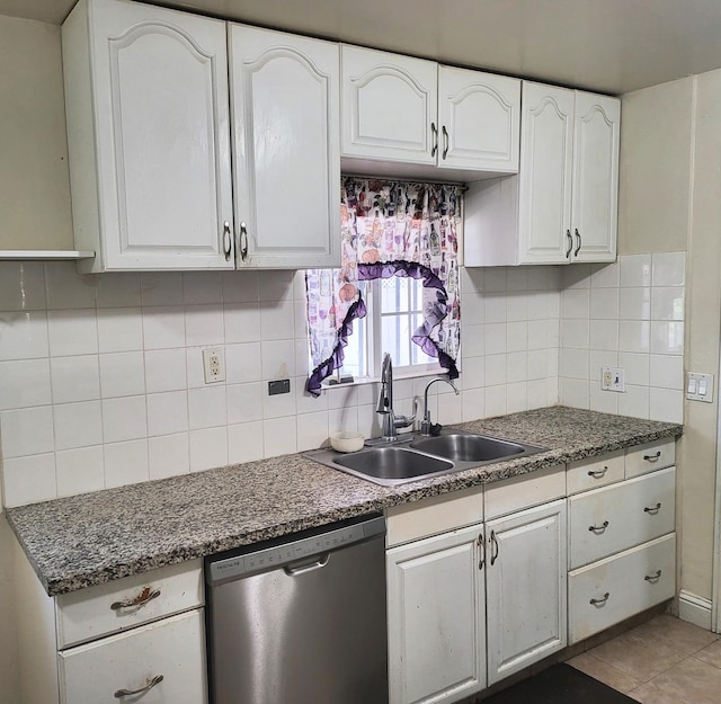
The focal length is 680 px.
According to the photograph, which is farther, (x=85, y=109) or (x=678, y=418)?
(x=678, y=418)

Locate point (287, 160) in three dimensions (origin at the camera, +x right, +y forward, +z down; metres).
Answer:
(-0.23, 2.15, -0.61)

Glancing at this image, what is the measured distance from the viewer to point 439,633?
227 cm

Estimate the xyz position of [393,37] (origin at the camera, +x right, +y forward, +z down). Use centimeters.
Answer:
(11, 226, -105)

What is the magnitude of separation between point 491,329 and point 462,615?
134cm

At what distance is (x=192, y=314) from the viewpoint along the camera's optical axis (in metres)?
2.32

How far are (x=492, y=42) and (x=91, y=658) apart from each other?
7.32 ft

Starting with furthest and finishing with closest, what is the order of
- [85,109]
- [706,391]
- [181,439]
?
[706,391], [181,439], [85,109]

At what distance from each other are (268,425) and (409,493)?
2.16ft

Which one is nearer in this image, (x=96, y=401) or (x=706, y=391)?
(x=96, y=401)

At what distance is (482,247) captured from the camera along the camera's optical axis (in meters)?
2.96

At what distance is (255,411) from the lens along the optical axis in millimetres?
2482

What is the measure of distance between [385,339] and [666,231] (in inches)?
51.8

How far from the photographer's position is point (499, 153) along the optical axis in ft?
8.77

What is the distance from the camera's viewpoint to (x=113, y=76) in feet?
6.06

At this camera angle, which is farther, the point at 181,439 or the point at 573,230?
the point at 573,230

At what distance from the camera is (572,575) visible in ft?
8.73

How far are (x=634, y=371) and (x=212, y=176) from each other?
2.11m

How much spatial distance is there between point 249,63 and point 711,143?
1.93m

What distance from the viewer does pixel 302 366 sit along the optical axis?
2590 millimetres

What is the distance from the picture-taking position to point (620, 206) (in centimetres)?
312

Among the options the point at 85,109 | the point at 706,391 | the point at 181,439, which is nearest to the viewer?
the point at 85,109

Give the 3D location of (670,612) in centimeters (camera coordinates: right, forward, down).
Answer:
(142, 310, 119)
